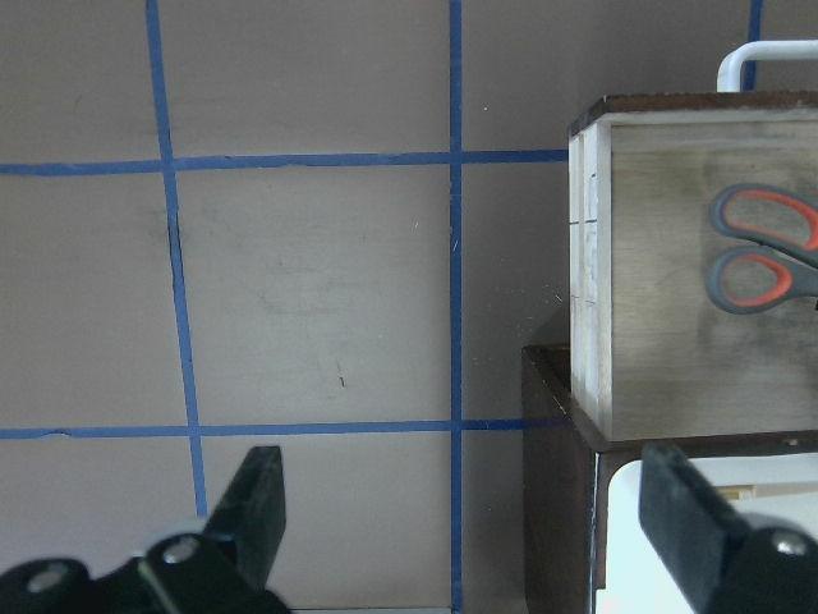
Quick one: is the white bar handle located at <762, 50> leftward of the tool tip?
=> no
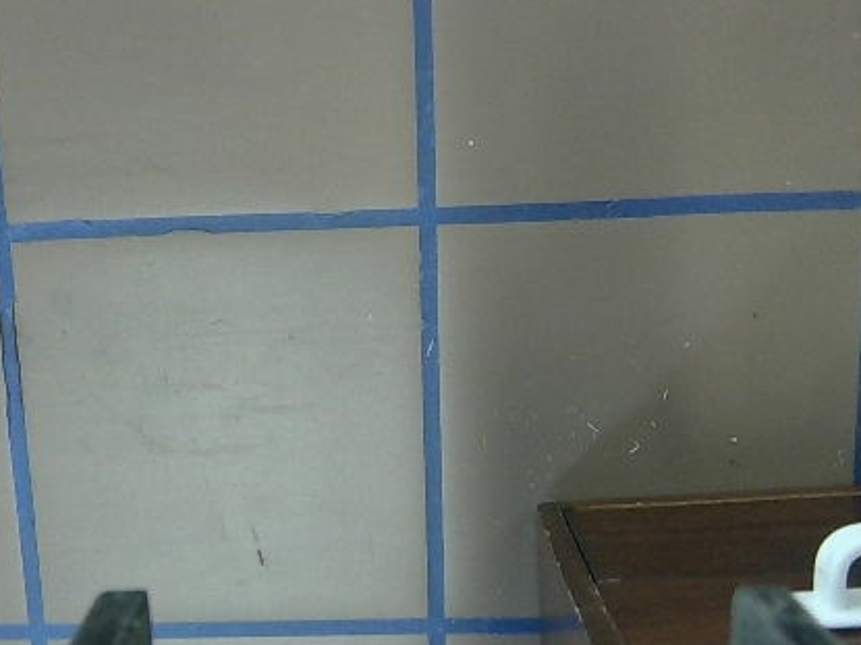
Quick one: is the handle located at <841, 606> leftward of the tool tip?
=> no
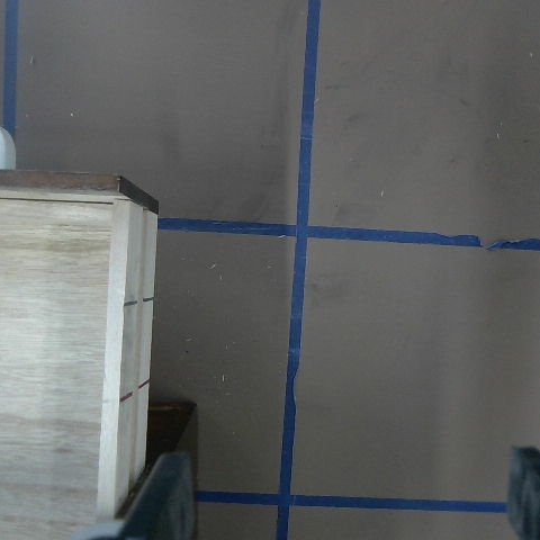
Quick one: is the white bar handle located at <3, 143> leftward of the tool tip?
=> yes
